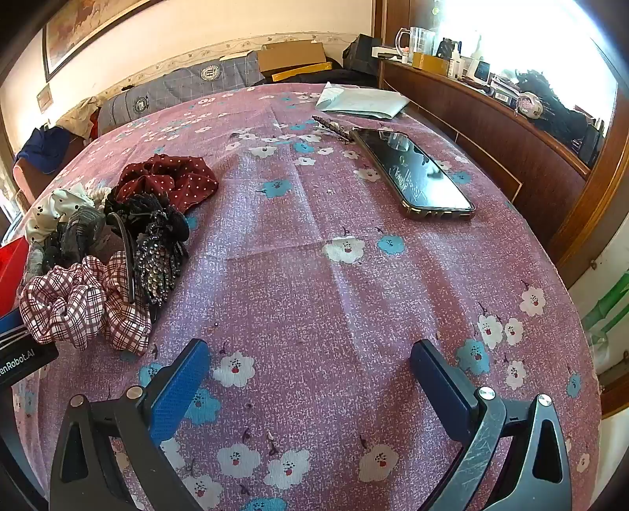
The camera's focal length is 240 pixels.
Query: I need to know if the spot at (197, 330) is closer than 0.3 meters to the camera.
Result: Yes
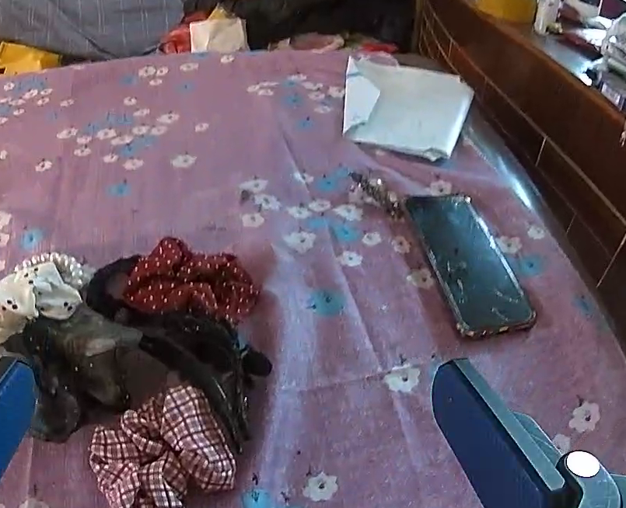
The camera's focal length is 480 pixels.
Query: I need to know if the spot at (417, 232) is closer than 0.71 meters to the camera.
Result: Yes
